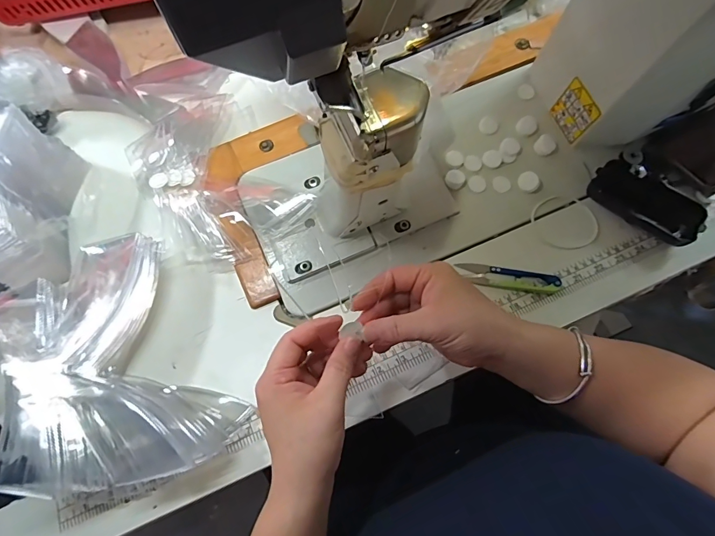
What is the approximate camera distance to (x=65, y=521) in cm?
35.8

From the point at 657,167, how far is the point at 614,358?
0.26 m

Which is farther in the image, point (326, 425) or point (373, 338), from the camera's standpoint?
point (373, 338)

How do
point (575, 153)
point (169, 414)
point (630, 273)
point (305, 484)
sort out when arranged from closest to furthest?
point (305, 484)
point (169, 414)
point (630, 273)
point (575, 153)

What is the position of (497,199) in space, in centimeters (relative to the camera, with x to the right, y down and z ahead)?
(15.6, -7.6, 45.4)

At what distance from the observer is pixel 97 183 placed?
48.6cm

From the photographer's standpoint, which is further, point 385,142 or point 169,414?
point 169,414

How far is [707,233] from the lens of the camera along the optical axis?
17.12 inches

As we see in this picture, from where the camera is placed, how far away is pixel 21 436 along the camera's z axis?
12.70 inches

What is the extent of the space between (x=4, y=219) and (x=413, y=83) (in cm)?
37.3

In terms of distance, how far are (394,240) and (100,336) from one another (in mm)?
296

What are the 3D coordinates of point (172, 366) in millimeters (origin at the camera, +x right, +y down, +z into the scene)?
(-183, 97, 402)

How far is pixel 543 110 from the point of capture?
479mm

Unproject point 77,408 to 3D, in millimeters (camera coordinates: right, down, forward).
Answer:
(-237, 119, 344)

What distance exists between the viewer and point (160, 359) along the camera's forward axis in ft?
1.33

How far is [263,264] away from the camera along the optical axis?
0.43 m

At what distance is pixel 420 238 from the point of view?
0.44 meters

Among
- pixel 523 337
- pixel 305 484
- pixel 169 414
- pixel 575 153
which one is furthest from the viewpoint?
pixel 575 153

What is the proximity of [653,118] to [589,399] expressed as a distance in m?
0.30

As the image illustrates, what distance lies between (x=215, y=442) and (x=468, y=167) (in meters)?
0.38

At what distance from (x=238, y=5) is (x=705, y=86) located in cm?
44.9

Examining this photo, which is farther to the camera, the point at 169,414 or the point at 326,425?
the point at 169,414

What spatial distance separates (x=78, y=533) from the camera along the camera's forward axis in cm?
35.6
